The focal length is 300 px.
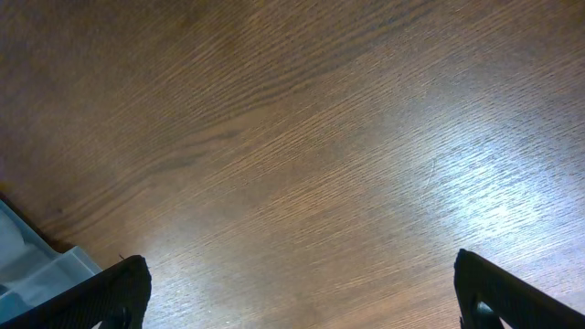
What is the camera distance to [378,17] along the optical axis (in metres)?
0.205

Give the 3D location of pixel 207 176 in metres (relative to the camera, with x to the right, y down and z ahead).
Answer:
(-0.074, 0.012, 0.268)

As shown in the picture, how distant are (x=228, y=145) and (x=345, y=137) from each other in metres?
0.099

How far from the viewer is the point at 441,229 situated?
0.261 metres

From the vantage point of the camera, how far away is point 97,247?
31.5 centimetres

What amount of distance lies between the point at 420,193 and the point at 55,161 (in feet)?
1.109

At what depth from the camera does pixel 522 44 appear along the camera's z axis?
20.1cm

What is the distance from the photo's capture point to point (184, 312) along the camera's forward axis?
337mm

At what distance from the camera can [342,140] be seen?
0.241 m

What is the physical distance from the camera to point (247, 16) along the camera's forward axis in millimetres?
215

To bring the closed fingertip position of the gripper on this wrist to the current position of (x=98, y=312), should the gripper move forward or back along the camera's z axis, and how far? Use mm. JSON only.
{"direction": "back", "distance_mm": 23}

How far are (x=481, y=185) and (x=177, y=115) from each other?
258mm

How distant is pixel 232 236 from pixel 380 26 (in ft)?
0.725

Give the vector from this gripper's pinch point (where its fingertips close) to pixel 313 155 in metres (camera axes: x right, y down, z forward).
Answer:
(0.020, -0.041, 0.154)

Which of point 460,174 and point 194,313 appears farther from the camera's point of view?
point 194,313

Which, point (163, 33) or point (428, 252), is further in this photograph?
point (428, 252)

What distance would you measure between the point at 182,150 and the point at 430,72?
0.686 feet

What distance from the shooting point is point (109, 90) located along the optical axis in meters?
0.248

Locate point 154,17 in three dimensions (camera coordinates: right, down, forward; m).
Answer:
(-0.102, -0.110, 0.222)

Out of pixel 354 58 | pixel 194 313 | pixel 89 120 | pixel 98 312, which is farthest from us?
pixel 194 313

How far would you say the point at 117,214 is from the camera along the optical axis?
296mm

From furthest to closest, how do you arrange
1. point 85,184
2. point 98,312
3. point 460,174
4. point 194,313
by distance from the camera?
1. point 194,313
2. point 85,184
3. point 460,174
4. point 98,312

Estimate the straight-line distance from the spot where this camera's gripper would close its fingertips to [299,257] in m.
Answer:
0.203

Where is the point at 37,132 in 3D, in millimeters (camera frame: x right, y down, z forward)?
(-234, -29, 272)

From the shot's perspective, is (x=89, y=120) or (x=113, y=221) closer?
(x=89, y=120)

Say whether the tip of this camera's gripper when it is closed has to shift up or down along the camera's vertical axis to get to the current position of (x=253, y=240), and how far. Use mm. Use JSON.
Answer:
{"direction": "down", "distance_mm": 40}

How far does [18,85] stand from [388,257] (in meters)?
0.364
